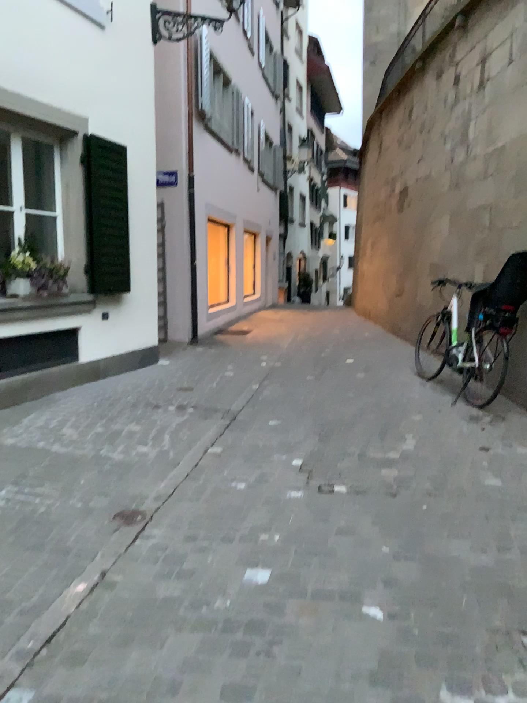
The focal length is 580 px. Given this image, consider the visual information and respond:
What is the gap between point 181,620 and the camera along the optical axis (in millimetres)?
2148

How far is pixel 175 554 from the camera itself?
2.65m

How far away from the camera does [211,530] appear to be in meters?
2.89

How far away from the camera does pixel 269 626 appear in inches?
82.8

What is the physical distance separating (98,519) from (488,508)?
6.70 feet

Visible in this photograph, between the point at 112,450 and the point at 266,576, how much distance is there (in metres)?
1.92

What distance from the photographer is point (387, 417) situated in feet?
16.0

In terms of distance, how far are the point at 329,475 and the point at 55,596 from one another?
181 cm

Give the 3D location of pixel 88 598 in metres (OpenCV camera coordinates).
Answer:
(-0.69, 1.01, 2.31)

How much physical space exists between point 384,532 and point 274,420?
2132 millimetres

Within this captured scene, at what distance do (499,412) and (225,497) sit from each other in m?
2.73

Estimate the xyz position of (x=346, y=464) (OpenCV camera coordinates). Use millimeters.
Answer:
(546, 787, 3807)

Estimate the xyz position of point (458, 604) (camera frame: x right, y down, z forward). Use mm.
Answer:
(745, 990, 2213)

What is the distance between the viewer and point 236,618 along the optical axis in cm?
215

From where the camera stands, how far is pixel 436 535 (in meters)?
2.78

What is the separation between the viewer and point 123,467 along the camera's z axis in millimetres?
3725

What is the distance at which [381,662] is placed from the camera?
6.25 feet
